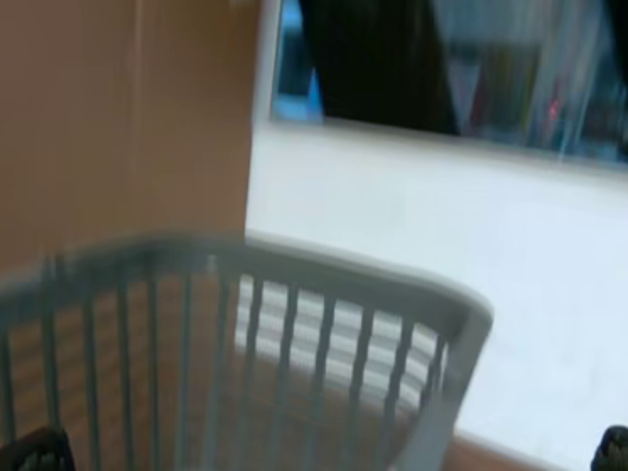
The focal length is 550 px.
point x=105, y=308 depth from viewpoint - 0.43 m
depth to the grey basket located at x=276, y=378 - 0.51 m
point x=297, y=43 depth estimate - 0.79 m
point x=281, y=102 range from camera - 0.82 m
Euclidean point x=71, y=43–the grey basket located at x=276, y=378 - 0.39 m
